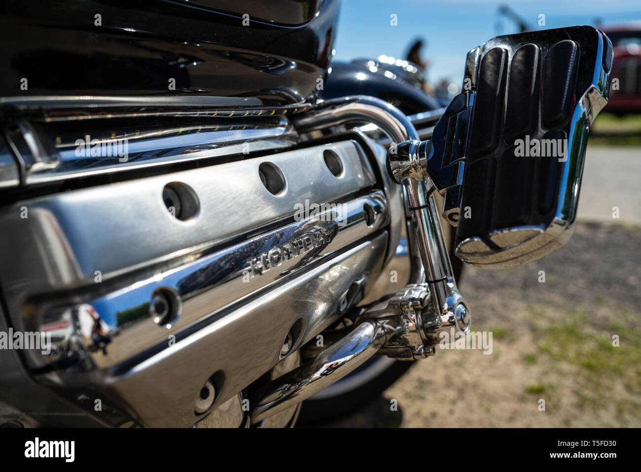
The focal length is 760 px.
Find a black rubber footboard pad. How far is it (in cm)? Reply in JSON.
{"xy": [518, 138], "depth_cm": 59.3}
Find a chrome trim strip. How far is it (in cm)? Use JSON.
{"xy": [213, 283], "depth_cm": 54.2}
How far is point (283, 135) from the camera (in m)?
0.691
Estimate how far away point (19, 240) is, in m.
0.481
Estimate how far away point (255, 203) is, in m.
0.588
